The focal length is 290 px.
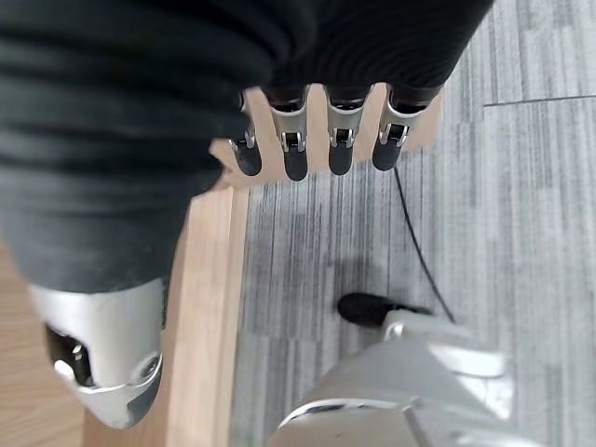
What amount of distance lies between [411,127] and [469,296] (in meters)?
0.502

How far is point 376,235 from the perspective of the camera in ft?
1.929

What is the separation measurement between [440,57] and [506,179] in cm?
58.8

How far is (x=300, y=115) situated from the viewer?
0.430ft

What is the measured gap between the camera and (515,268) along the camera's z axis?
51.0 cm

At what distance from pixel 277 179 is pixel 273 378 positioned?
1.367ft

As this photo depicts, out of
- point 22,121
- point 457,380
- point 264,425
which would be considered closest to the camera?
point 22,121

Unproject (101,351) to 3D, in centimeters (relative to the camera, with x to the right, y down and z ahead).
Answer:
(-4.3, 2.7, 7.0)

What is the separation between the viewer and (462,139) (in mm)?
560

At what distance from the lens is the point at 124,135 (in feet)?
0.164

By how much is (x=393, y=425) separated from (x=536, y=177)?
0.601 m

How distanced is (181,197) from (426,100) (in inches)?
3.66

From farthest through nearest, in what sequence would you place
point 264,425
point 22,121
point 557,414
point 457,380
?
1. point 264,425
2. point 557,414
3. point 457,380
4. point 22,121

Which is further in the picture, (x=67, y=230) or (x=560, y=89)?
(x=560, y=89)

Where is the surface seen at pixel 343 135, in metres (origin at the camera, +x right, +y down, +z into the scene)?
(0.031, -0.052, 0.149)

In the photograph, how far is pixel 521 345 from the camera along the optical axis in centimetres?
49.2

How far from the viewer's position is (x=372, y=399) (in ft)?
0.440

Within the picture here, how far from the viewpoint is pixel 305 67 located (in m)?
0.071

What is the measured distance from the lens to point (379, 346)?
0.239 metres

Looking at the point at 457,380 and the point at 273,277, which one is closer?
the point at 457,380

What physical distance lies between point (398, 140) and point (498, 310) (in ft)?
1.684

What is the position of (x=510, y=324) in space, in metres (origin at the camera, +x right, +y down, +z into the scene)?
(0.390, 0.149, 0.500)
